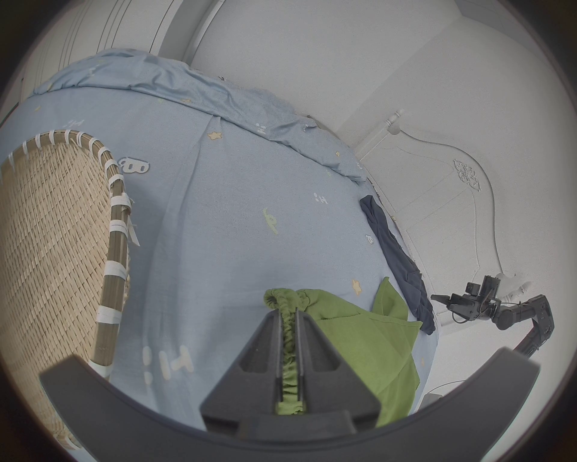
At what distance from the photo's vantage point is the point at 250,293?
6.94 inches

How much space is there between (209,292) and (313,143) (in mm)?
595

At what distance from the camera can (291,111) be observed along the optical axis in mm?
567

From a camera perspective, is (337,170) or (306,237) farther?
(337,170)

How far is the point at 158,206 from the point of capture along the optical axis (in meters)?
0.157

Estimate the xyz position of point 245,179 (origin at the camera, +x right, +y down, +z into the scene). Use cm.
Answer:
(-8.1, -9.7, 27.9)

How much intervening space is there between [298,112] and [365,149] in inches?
28.31

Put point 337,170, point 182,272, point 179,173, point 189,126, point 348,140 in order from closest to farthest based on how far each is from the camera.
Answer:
1. point 182,272
2. point 179,173
3. point 189,126
4. point 337,170
5. point 348,140

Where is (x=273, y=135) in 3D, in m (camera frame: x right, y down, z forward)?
(-0.046, -0.300, 0.443)

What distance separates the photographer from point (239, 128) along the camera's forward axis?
0.379 m

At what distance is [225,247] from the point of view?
0.188 meters

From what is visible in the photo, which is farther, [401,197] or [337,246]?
[401,197]

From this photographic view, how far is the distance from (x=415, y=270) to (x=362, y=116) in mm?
1470

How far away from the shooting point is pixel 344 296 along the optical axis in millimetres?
271

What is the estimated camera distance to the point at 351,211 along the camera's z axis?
20.13 inches

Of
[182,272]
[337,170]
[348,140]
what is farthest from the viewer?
[348,140]

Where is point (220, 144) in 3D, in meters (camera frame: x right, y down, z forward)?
(-0.145, -0.185, 0.291)

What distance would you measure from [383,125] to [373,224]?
101.7 centimetres

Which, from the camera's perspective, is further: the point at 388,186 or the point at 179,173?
the point at 388,186

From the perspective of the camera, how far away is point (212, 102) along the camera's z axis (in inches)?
13.06

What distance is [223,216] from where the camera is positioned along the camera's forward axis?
0.210 m

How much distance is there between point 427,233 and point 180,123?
116.2 centimetres
